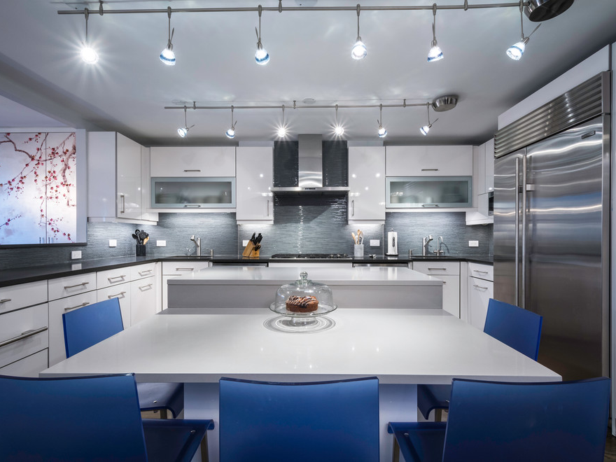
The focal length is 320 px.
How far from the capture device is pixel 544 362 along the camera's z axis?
2279 millimetres

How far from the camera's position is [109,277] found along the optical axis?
293 cm

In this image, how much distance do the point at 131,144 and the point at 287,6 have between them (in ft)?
9.01

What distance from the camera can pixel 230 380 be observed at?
0.67 meters

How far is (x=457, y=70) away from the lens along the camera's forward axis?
2335 mm

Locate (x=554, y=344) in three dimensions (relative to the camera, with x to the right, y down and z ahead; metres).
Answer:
(1.66, 0.77, 2.19)

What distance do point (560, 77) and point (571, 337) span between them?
1721 mm

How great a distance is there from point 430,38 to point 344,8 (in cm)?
62

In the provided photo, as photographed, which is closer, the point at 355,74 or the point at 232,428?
the point at 232,428

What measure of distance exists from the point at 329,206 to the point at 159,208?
7.07ft

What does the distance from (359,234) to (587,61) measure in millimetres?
2624

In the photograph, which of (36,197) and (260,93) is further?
(36,197)

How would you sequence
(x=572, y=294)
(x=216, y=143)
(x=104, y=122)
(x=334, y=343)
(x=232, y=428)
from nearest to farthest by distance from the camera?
(x=232, y=428)
(x=334, y=343)
(x=572, y=294)
(x=104, y=122)
(x=216, y=143)

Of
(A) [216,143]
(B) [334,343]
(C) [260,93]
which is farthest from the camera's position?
(A) [216,143]

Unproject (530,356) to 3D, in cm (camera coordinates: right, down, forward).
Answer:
(90, 51, 130)

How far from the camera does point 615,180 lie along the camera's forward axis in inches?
71.1

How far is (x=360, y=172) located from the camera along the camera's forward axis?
396 centimetres

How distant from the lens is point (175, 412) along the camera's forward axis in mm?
1314

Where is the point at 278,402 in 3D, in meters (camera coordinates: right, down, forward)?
(-0.06, 0.36, 0.68)

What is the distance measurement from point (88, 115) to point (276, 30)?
2500 mm

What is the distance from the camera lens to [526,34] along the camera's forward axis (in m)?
1.92

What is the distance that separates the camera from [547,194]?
222cm

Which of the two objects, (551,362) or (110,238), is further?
(110,238)
